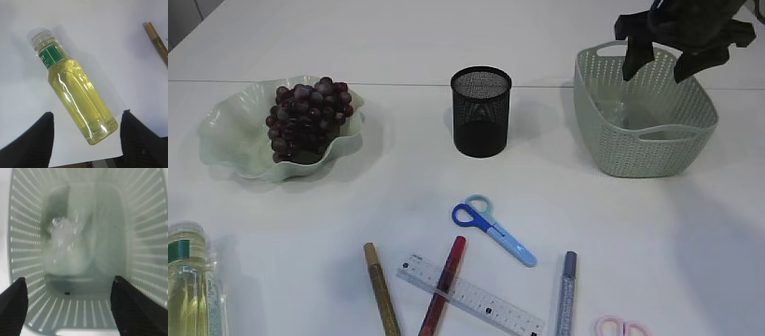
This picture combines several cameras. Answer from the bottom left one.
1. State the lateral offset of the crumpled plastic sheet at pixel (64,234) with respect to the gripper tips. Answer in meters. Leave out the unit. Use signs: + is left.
+0.004
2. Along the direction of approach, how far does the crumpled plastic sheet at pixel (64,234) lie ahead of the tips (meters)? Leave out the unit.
0.137
